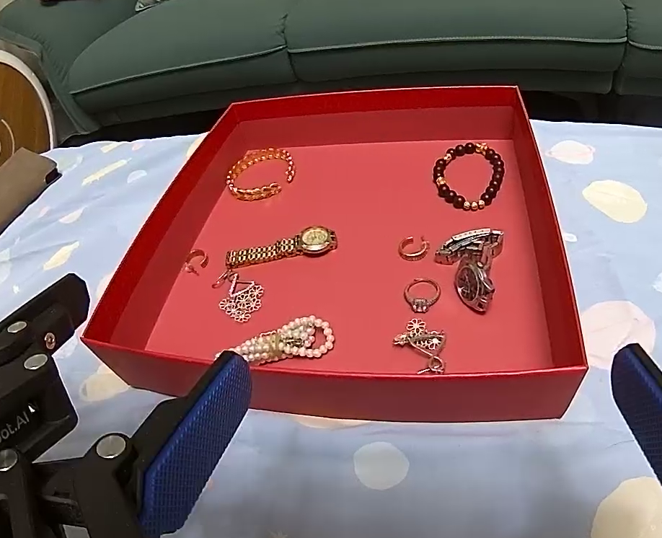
Distance from the surface at 473,521 to the surface at 204,536? Measure in centimetres. No need to be exact. Don't use digits.
twelve centimetres
Work out how far the surface at 445,182 is from the camera's viewpoint. Measure in centimetres. No need to be exact. Don't use digits.
twenty-nine centimetres
How far into the scene is the surface at 416,20, counting from the camera? Measure in centimetres. No need to be exact. Don't use digits.
seventy-four centimetres
What is the distance between the camera and the surface at 204,536? Measure in centimetres. No need to be exact. Don't use digits.
eighteen centimetres
How far into the scene is the surface at 384,107, counting from the camera? Measure in centimetres. No need to be exact. Don't use digits.
thirty-three centimetres
I need to know: is the surface at 236,535 nearer the camera than the surface at 188,190 is? (yes/no)
yes
Say the depth of the surface at 473,521. Measure in centimetres. No need to be exact. Don't use digits.
sixteen centimetres
